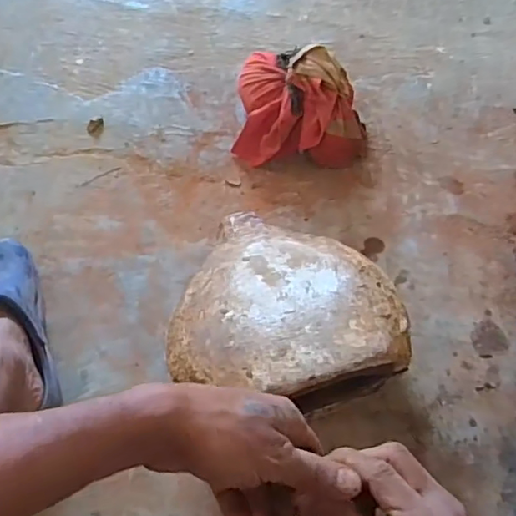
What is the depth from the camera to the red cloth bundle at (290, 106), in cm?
87.2
